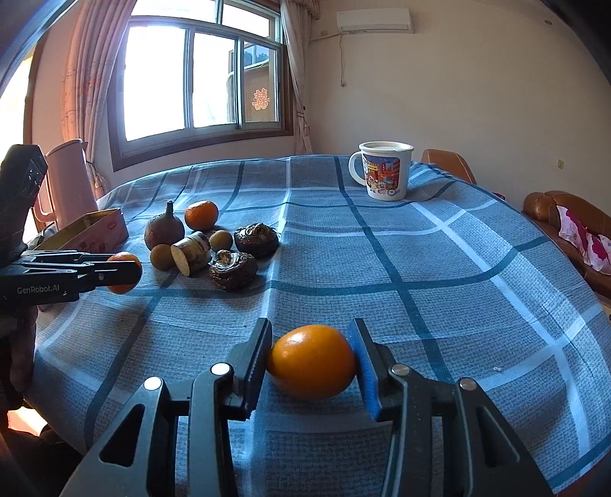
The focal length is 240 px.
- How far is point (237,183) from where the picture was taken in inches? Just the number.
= 17.8
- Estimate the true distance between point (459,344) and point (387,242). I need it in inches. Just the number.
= 5.8
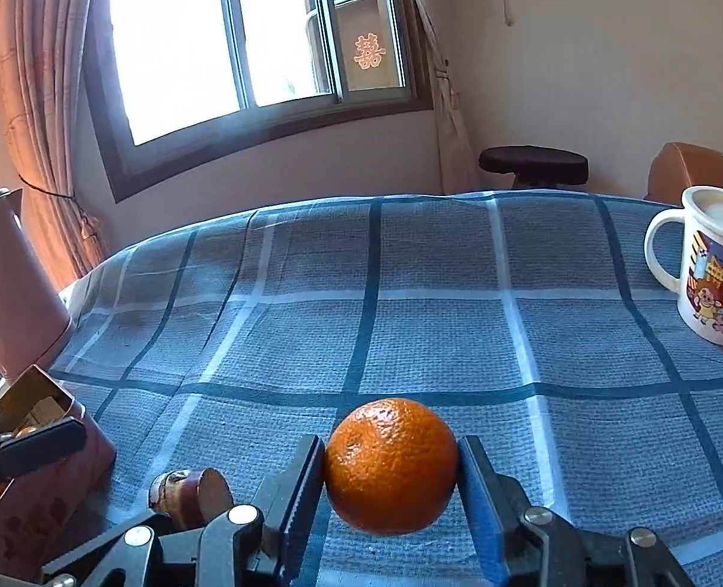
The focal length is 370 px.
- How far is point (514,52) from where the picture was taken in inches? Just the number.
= 70.3
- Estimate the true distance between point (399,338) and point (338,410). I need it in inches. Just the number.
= 2.7
